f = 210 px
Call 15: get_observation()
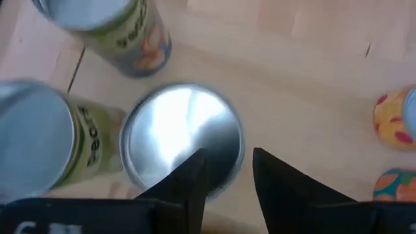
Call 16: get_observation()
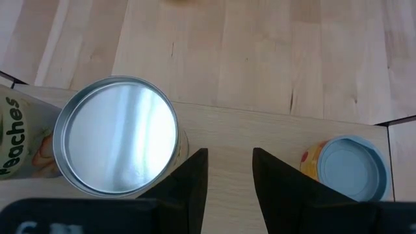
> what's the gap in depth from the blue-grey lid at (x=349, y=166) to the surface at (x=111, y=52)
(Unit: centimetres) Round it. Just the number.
9
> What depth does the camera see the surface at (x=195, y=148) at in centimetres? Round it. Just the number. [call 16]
21
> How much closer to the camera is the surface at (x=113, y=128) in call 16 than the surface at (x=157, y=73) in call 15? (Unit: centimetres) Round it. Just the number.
10
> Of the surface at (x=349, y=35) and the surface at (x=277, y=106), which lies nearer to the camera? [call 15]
surface at (x=277, y=106)
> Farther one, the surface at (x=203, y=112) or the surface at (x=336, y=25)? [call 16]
surface at (x=336, y=25)
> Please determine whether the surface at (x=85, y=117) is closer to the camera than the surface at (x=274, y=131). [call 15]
Yes
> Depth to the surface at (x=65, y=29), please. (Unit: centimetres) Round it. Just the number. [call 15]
13
